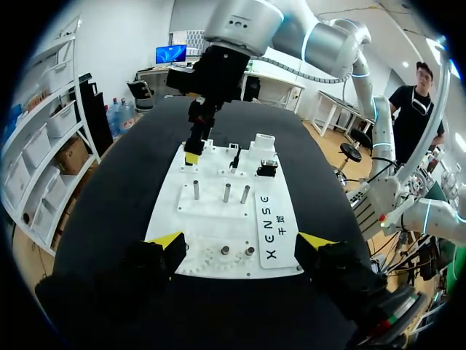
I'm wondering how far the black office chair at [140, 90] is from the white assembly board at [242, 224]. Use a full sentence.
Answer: The distance of the white assembly board at [242, 224] from the black office chair at [140, 90] is about 1202 millimeters.
